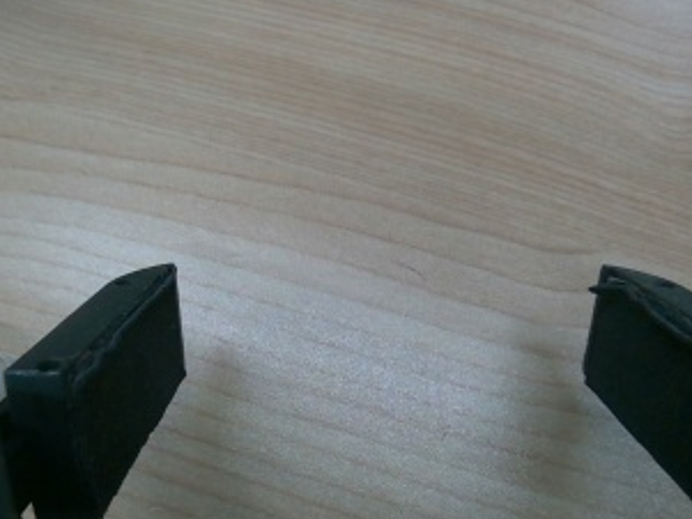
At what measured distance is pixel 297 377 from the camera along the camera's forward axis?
10.8 cm

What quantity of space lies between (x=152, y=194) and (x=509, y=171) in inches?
3.63

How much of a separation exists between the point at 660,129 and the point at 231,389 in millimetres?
129

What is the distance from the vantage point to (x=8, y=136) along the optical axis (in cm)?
13.7

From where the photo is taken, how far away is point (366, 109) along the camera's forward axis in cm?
13.9

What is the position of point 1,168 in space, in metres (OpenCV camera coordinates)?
(-0.093, -0.024, 0.132)

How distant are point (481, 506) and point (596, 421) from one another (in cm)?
3.0

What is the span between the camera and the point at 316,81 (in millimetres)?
143

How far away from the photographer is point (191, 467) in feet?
0.331

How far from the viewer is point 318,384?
0.107m

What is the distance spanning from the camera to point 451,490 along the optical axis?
98 mm

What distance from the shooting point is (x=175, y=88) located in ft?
0.470

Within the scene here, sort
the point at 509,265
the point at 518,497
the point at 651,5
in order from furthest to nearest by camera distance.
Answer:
the point at 651,5 > the point at 509,265 > the point at 518,497

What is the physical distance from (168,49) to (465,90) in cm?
8.9

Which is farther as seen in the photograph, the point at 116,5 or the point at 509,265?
the point at 116,5

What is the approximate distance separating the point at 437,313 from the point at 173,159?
0.262 ft

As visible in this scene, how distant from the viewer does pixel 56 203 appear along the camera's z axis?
0.128 meters

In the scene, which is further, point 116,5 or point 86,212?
point 116,5

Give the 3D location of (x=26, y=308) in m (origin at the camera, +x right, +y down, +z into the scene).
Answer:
(-0.075, 0.012, 0.116)

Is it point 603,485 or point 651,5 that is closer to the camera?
point 603,485

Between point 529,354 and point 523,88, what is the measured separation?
0.077m

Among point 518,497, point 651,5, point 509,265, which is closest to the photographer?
point 518,497

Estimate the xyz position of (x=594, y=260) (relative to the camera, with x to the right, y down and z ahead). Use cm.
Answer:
(5.9, 0.0, 11.9)
